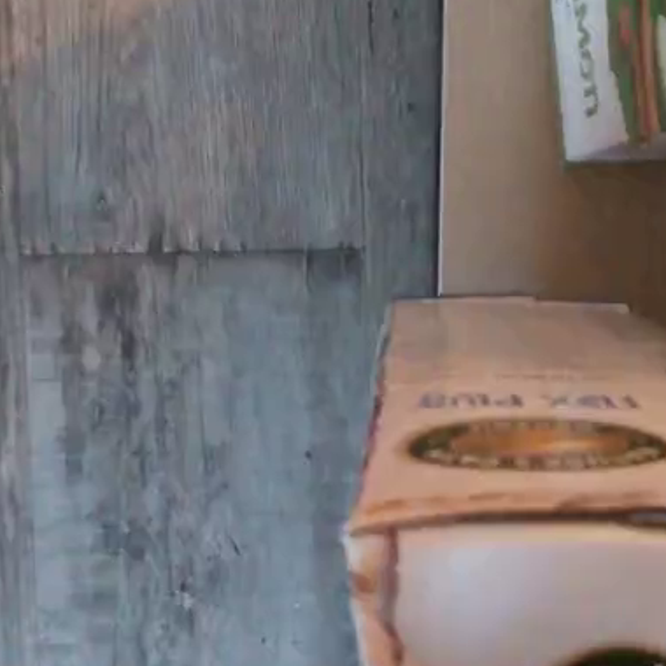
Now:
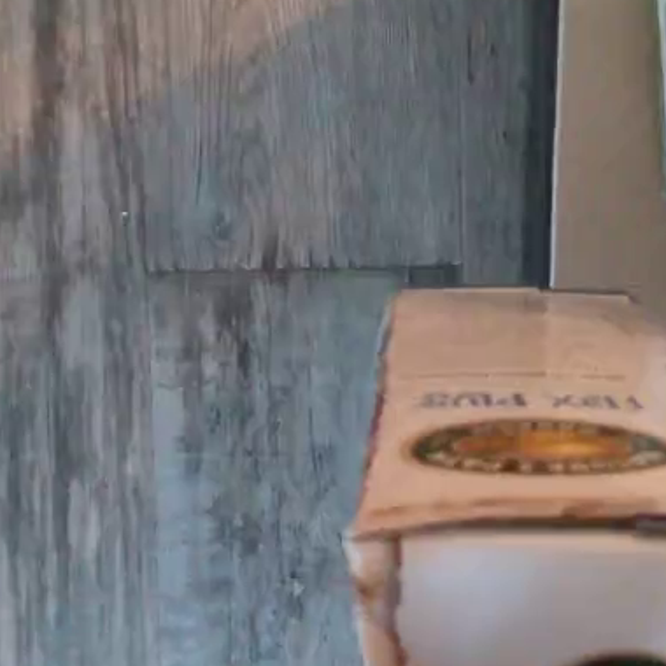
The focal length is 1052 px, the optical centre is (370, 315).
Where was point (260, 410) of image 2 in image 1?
[147, 407]
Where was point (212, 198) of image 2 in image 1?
[93, 176]
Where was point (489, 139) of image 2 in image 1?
[393, 111]
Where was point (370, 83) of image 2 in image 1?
[263, 51]
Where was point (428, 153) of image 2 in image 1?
[327, 127]
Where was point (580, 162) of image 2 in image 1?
[469, 126]
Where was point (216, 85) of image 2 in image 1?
[96, 53]
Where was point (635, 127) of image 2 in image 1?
[528, 87]
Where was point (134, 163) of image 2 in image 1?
[7, 138]
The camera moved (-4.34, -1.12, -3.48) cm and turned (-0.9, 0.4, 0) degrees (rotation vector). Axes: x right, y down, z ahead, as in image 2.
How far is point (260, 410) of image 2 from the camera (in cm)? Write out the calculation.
Same point in image 1: (147, 407)
Lens distortion: small
Without the rotation = (147, 407) rotated by (0.9, -0.4, 0) degrees = (140, 390)
Shift in x = 140 − 260 = -120 px
Pixels from centre = 140 − 370 = -230 px
Depth = (focal length × move right − pixels from centre × move ahead) / shift = (1052 × (-4.34) − (-230) × (-3.48)) / (-120) = (-4565.68 − 800.4) / (-120) = -5366.08 / (-120) = 44.7 cm
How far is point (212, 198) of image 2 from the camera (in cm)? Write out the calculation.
Same point in image 1: (93, 176)
Lens distortion: small
Without the rotation = (93, 176) rotated by (0.9, -0.4, 0) degrees = (85, 159)
Shift in x = 85 − 212 = -127 px
Pixels from centre = 85 − 370 = -285 px
Depth = (focal length × move right − pixels from centre × move ahead) / shift = (1052 × (-4.34) − (-285) × (-3.48)) / (-127) = (-4565.68 − 991.8) / (-127) = -5557.48 / (-127) = 43.8 cm
